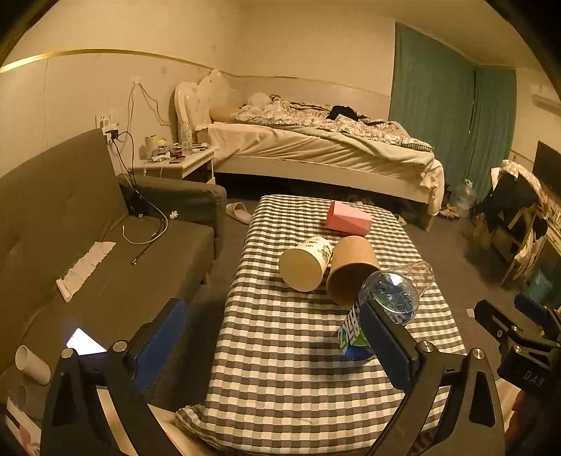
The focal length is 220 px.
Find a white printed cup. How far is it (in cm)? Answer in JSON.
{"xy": [307, 261], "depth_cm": 30.2}
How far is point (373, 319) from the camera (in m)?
0.094
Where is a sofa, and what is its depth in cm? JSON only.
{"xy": [88, 246], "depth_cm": 63.4}
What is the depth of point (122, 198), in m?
0.814
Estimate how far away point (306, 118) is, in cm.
145.0
